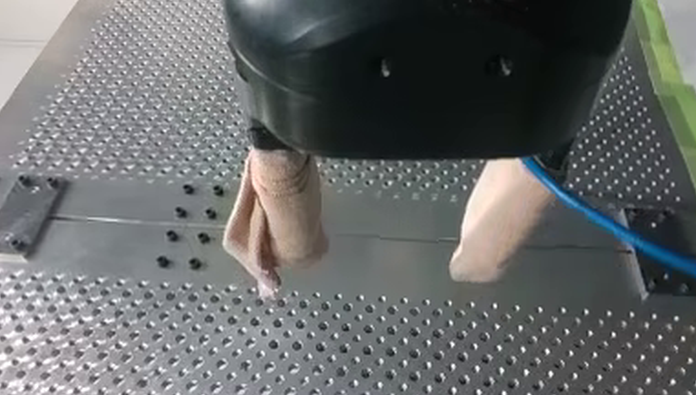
[request] How far is the spot at pixel (116, 26) from where the picture was taken in mm? Roughly is fine.
[reply] It's about 779 mm away.
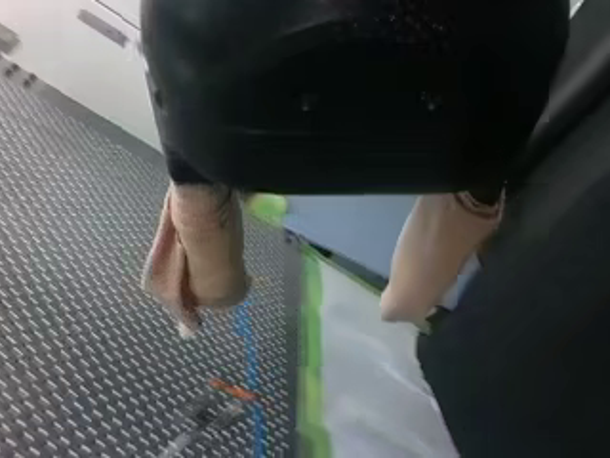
[request] How far is the spot at pixel (96, 73) from where the picture was taken in mm? Roughly is fine.
[reply] It's about 1096 mm away.
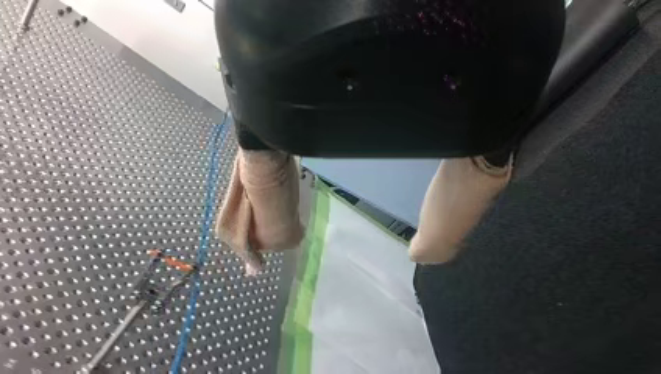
[request] How far is the spot at pixel (186, 50) from where the picture was taken in mm? Roughly is fine.
[reply] It's about 1085 mm away.
